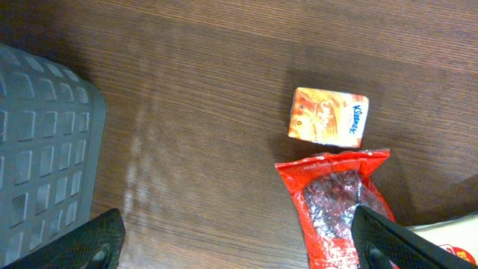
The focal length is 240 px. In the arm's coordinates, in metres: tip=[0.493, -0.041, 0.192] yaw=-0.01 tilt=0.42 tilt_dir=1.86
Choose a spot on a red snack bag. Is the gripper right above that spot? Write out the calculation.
Red snack bag: pixel (327, 181)
Spot straight below the gripper: (260, 154)
Error right in the picture ≈ 0.071 m
Error up in the picture ≈ -0.022 m
Picture right, in the arm's axes = (cos(yaw), sin(yaw)) = (cos(-0.01), sin(-0.01)) = (1.000, -0.010)
Picture up, in the arm's axes = (-sin(yaw), cos(yaw)) = (0.010, 1.000)
Move = error right * picture right + error up * picture up = 0.071 * (1.000, -0.010) + (-0.022) * (0.010, 1.000) = (0.071, -0.023) m
New position = tip + move = (0.493, -0.041) + (0.071, -0.023) = (0.564, -0.064) m
Distance to move = sqrt(0.071^2 + (-0.023)^2) = 0.075 m
Lined up (within 0.02 m)? 0.075 >= 0.02, so no
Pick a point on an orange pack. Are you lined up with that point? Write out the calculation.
Orange pack: pixel (329, 112)
Spot straight below the gripper: (260, 154)
Error right in the picture ≈ 0.073 m
Error up in the picture ≈ 0.049 m
Picture right, in the arm's axes = (cos(yaw), sin(yaw)) = (cos(-0.01), sin(-0.01)) = (1.000, -0.010)
Picture up, in the arm's axes = (-sin(yaw), cos(yaw)) = (0.010, 1.000)
Move = error right * picture right + error up * picture up = 0.073 * (1.000, -0.010) + 0.049 * (0.010, 1.000) = (0.073, 0.048) m
New position = tip + move = (0.493, -0.041) + (0.073, 0.048) = (0.566, 0.007) m
Distance to move = sqrt(0.073^2 + 0.048^2) = 0.087 m
Lined up (within 0.02 m)? 0.087 >= 0.02, so no
